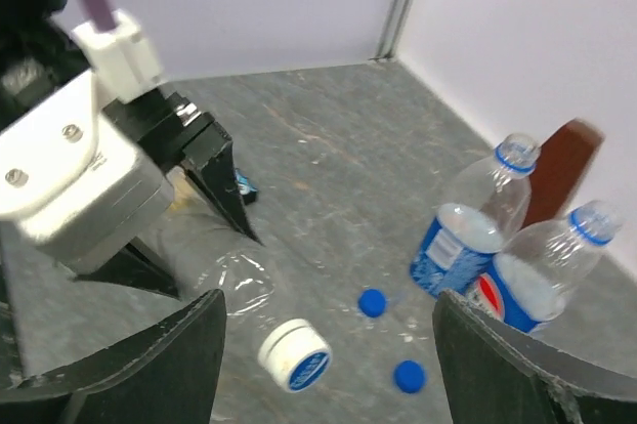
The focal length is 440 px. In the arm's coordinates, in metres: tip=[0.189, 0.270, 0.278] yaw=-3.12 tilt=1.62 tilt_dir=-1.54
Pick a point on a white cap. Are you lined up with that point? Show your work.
White cap: at (296, 350)
Where the gripper would land if lowered straight down: (298, 392)
Error right in the image ≈ -0.004 m
Error up in the image ≈ 0.014 m
Image right, in the arm's axes = (cos(yaw), sin(yaw)) = (cos(-3.12), sin(-3.12)) = (-1.000, -0.022)
Image up, in the arm's axes = (-sin(yaw), cos(yaw)) = (0.022, -1.000)
Move = error right × image right + error up × image up = -0.004 × (-1.000, -0.022) + 0.014 × (0.022, -1.000) = (0.004, -0.014) m
Target = tip + move = (0.189, 0.270) + (0.004, -0.014) = (0.193, 0.256) m
Distance to move = √(0.004² + (-0.014)²) = 0.015 m
Lined up (within 0.02 m)? 0.015 < 0.02, so yes
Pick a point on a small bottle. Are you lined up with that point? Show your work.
Small bottle: at (214, 258)
Where the gripper would land if lowered straight down: (298, 392)
Error right in the image ≈ -0.050 m
Error up in the image ≈ 0.064 m
Image right, in the arm's axes = (cos(yaw), sin(yaw)) = (cos(-3.12), sin(-3.12)) = (-1.000, -0.022)
Image up, in the arm's axes = (-sin(yaw), cos(yaw)) = (0.022, -1.000)
Move = error right × image right + error up × image up = -0.050 × (-1.000, -0.022) + 0.064 × (0.022, -1.000) = (0.051, -0.063) m
Target = tip + move = (0.189, 0.270) + (0.051, -0.063) = (0.240, 0.207) m
Distance to move = √(0.051² + (-0.063)²) = 0.081 m
Lined up (within 0.02 m)? 0.081 ≥ 0.02, so no
